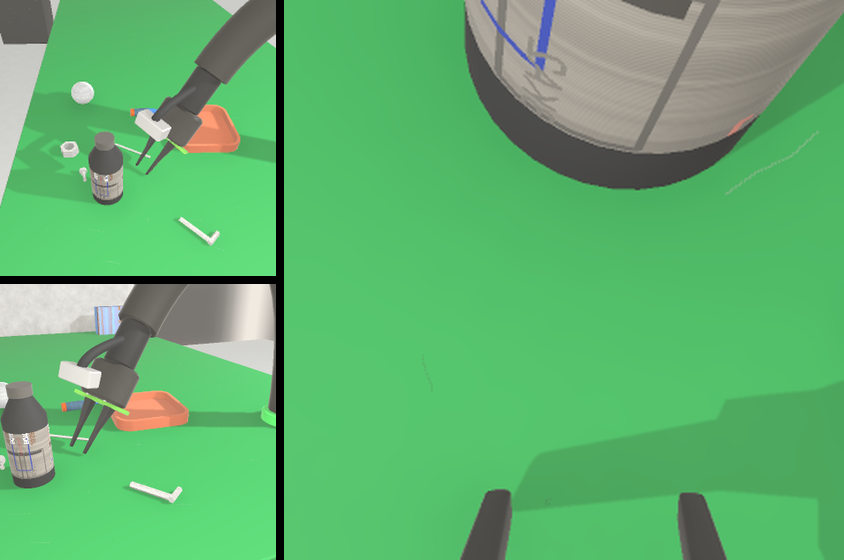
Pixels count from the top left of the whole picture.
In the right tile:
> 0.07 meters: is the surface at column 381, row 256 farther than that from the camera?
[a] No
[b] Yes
[b] Yes
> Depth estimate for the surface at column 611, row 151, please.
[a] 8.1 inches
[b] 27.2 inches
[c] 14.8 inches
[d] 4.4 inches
[d] 4.4 inches
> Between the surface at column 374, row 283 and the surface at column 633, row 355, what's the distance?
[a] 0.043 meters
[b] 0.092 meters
[a] 0.043 meters
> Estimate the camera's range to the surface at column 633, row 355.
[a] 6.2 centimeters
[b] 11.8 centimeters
[b] 11.8 centimeters
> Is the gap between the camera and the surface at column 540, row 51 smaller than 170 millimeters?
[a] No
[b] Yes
[b] Yes
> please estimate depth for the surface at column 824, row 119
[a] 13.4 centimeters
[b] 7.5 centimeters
[a] 13.4 centimeters
